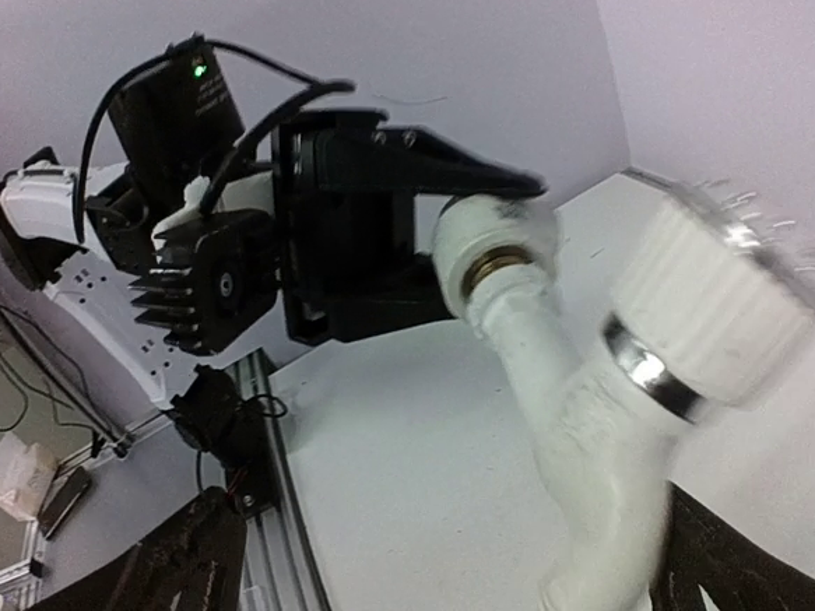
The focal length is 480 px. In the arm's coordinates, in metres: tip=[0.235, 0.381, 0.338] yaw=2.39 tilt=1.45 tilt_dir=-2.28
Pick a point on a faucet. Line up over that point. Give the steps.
Faucet: pixel (610, 442)
Where the gripper would land: below the image
Gap right in the image: about 0.036 m
Gap up in the image: about 0.002 m
Image right, in the arm's axes = (cos(yaw), sin(yaw)) = (cos(2.39), sin(2.39)) = (-0.731, 0.683)
Image up, in the arm's axes = (-sin(yaw), cos(yaw)) = (-0.683, -0.731)
Move = gap right * image right + gap up * image up = 0.036 * (-0.731, 0.683) + 0.002 * (-0.683, -0.731) = (-0.028, 0.023) m
New position = tip + move = (0.235, 0.381) + (-0.028, 0.023) = (0.207, 0.404) m
Length of the move = sqrt((-0.028)^2 + 0.023^2) = 0.036 m
Lined up already (within 0.02 m)? 0.036 >= 0.02, so no
